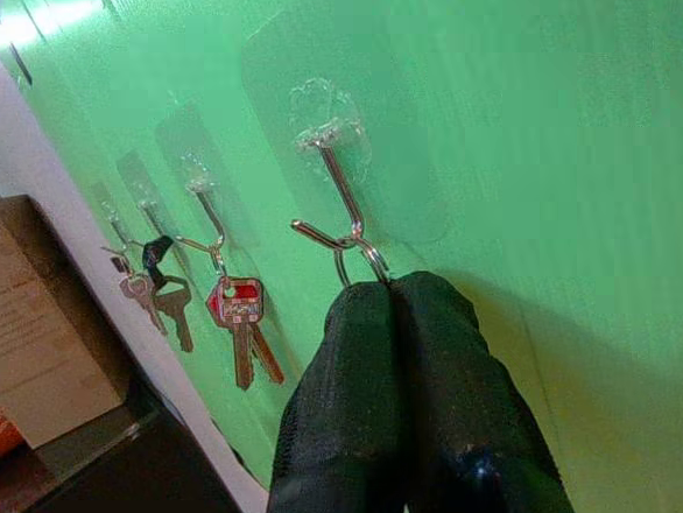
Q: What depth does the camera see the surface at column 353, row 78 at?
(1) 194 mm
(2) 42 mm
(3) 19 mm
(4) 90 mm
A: (4) 90 mm
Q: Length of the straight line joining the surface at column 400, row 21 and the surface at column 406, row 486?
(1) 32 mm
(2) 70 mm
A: (2) 70 mm
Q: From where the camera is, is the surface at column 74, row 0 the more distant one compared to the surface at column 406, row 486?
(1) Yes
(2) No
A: (1) Yes
